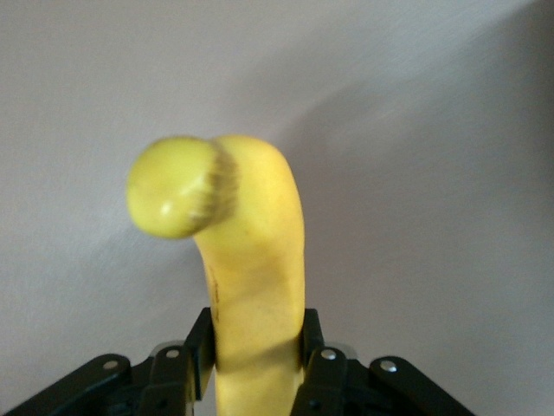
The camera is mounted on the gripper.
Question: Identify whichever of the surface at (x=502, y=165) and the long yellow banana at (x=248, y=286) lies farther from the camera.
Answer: the surface at (x=502, y=165)

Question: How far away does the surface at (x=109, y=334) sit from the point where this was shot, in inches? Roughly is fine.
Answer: approx. 8 in

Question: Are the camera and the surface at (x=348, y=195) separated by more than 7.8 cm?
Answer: yep

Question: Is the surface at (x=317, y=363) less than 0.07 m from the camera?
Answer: nope

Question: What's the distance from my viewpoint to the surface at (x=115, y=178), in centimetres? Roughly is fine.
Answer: approx. 19 cm

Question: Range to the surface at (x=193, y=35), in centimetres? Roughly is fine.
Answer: approx. 17 cm

